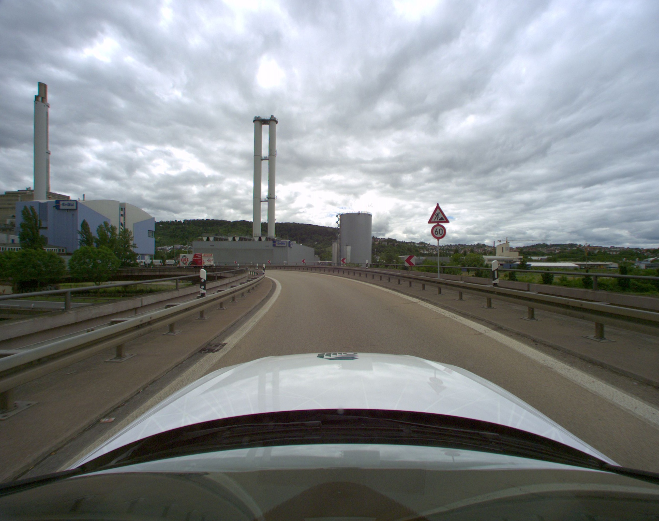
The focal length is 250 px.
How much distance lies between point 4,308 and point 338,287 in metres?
49.6

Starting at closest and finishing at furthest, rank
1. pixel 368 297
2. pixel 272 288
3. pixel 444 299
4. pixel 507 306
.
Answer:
pixel 507 306 → pixel 444 299 → pixel 368 297 → pixel 272 288

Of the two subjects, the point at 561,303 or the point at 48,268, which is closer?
the point at 561,303

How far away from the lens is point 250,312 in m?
7.65

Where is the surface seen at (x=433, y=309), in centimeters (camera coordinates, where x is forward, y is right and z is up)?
(707, 284, -143)

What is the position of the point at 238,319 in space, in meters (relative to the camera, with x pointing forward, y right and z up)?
(6.70, -2.60, -1.61)

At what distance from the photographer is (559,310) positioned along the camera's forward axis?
4.47m

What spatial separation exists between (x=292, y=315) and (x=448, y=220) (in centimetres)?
692

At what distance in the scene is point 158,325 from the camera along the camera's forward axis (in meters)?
4.11

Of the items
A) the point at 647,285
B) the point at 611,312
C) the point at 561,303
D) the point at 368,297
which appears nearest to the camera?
the point at 611,312

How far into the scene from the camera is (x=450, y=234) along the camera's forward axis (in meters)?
8.74

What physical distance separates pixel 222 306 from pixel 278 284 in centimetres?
939

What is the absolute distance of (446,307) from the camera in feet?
23.7

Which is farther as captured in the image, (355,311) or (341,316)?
(355,311)

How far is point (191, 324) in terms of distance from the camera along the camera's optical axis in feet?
19.3

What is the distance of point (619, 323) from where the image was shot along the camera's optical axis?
11.6 feet

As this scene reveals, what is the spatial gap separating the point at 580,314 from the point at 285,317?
6074mm

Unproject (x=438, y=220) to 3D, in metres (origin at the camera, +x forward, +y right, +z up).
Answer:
(9.66, 4.07, 1.50)

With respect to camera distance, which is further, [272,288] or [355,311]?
[272,288]

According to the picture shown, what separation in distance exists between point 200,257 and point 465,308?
51.6 meters

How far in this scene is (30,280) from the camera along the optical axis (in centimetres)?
5007

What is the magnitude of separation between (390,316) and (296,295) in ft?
18.2

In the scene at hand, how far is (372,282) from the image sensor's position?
49.6 ft
